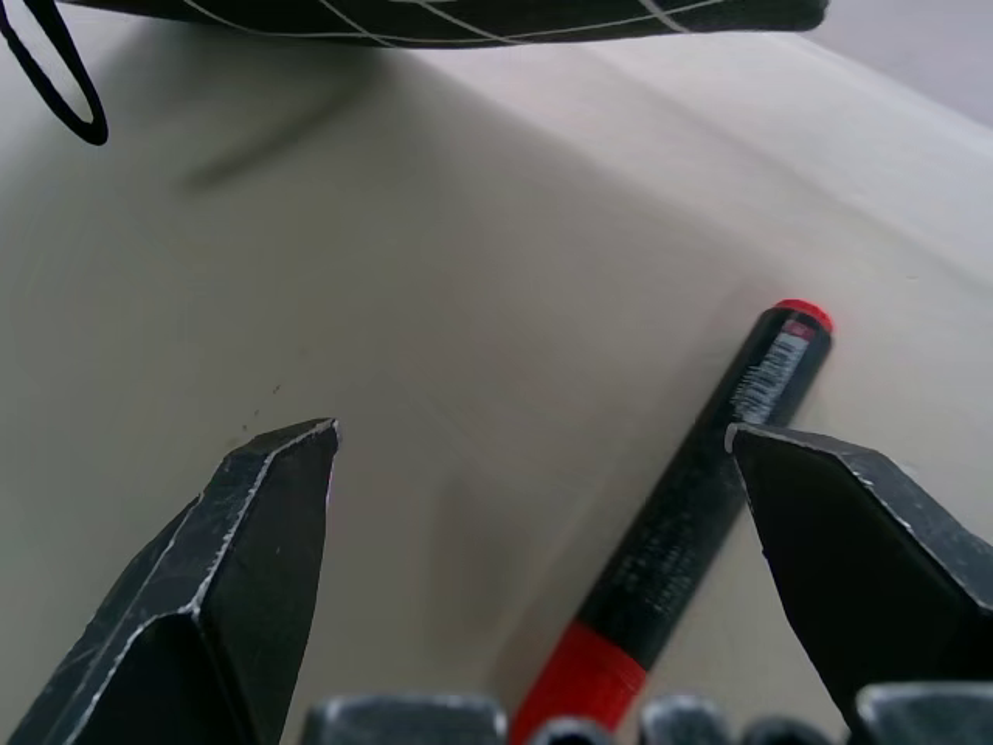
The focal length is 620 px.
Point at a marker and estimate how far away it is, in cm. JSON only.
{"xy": [605, 655], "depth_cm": 11.2}
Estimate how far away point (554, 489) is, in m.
0.129
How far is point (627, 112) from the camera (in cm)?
16.8
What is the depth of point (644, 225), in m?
0.153
